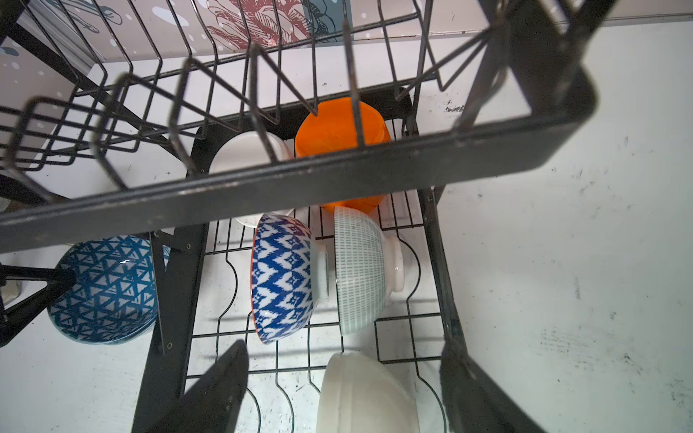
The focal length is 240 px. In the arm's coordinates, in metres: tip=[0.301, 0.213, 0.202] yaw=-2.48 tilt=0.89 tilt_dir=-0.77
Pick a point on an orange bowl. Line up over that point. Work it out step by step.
Orange bowl: at (321, 131)
Spot straight below the gripper: (371, 335)
Error right in the picture ≈ -0.037 m
Error up in the picture ≈ 0.179 m
Picture right, in the arm's axes = (cos(yaw), sin(yaw)) = (cos(-2.48), sin(-2.48)) = (-0.789, -0.614)
Picture up, in the arm's axes = (-sin(yaw), cos(yaw)) = (0.614, -0.789)
Move = error right × picture right + error up × picture up = -0.037 × (-0.789, -0.614) + 0.179 × (0.614, -0.789) = (0.139, -0.119) m
Goal = tip + move = (0.301, 0.213) + (0.139, -0.119) = (0.440, 0.094) m
Distance to move = √(0.139² + (-0.119)²) = 0.183 m
Already lined up (within 0.02 m)? 0.183 ≥ 0.02, so no
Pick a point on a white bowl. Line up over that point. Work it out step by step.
White bowl: at (366, 403)
Spot straight below the gripper: (371, 335)
Error right in the picture ≈ 0.001 m
Error up in the picture ≈ -0.036 m
Picture right, in the arm's axes = (cos(yaw), sin(yaw)) = (cos(-2.48), sin(-2.48)) = (-0.789, -0.614)
Picture up, in the arm's axes = (-sin(yaw), cos(yaw)) = (0.614, -0.789)
Move = error right × picture right + error up × picture up = 0.001 × (-0.789, -0.614) + (-0.036) × (0.614, -0.789) = (-0.023, 0.028) m
Goal = tip + move = (0.301, 0.213) + (-0.023, 0.028) = (0.278, 0.241) m
Distance to move = √((-0.023)² + 0.028²) = 0.036 m
Already lined up (within 0.02 m)? 0.036 ≥ 0.02, so no
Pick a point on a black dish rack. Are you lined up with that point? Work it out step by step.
Black dish rack: at (528, 44)
Spot straight below the gripper: (371, 335)
Error right in the picture ≈ 0.062 m
Error up in the picture ≈ 0.077 m
Picture right, in the arm's axes = (cos(yaw), sin(yaw)) = (cos(-2.48), sin(-2.48)) = (-0.789, -0.614)
Picture up, in the arm's axes = (-sin(yaw), cos(yaw)) = (0.614, -0.789)
Move = error right × picture right + error up × picture up = 0.062 × (-0.789, -0.614) + 0.077 × (0.614, -0.789) = (-0.002, -0.099) m
Goal = tip + move = (0.301, 0.213) + (-0.002, -0.099) = (0.299, 0.114) m
Distance to move = √((-0.002)² + (-0.099)²) = 0.099 m
Lined up (within 0.02 m)? 0.099 ≥ 0.02, so no
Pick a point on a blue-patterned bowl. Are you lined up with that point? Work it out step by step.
Blue-patterned bowl: at (280, 266)
Spot straight below the gripper: (371, 335)
Error right in the picture ≈ -0.063 m
Error up in the picture ≈ 0.049 m
Picture right, in the arm's axes = (cos(yaw), sin(yaw)) = (cos(-2.48), sin(-2.48)) = (-0.789, -0.614)
Picture up, in the arm's axes = (-sin(yaw), cos(yaw)) = (0.614, -0.789)
Move = error right × picture right + error up × picture up = -0.063 × (-0.789, -0.614) + 0.049 × (0.614, -0.789) = (0.080, 0.000) m
Goal = tip + move = (0.301, 0.213) + (0.080, 0.000) = (0.381, 0.213) m
Distance to move = √(0.080² + 0.000²) = 0.080 m
Lined up (within 0.02 m)? 0.080 ≥ 0.02, so no
